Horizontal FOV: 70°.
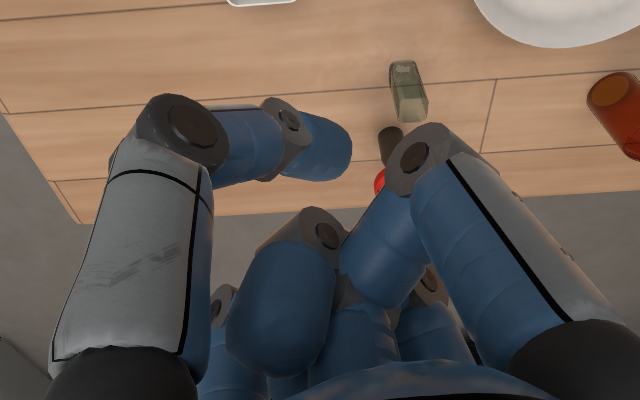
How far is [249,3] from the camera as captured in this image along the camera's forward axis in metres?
0.457

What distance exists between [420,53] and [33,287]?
7.482 feet

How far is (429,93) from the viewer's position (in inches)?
23.17

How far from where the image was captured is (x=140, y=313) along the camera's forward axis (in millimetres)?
49

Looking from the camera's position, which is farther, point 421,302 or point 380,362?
point 421,302

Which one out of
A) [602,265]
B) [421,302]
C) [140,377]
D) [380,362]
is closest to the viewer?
[140,377]

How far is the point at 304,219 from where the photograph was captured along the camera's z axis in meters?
0.082

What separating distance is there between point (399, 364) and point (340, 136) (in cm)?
7.6

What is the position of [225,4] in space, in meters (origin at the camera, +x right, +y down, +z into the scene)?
(-0.104, -0.215, 0.504)

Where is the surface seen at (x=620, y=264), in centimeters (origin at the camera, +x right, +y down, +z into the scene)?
(139.8, 30.0, 213.2)

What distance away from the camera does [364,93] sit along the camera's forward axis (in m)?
0.587

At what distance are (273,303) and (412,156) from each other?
0.112ft

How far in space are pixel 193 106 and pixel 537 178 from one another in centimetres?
71.4

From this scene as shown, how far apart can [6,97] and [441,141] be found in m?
0.668

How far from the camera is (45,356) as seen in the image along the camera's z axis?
2.668m

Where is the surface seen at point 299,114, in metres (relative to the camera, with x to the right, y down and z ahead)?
(-0.005, -0.019, 0.103)

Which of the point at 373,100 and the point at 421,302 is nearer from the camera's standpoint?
the point at 421,302

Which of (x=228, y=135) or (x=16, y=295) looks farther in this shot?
(x=16, y=295)

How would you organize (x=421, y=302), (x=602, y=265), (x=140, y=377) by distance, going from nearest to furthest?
(x=140, y=377) → (x=421, y=302) → (x=602, y=265)

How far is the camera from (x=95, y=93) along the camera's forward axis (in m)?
0.580

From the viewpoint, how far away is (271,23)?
520 mm

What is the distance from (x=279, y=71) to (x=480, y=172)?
1.719 ft

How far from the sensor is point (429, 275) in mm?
100
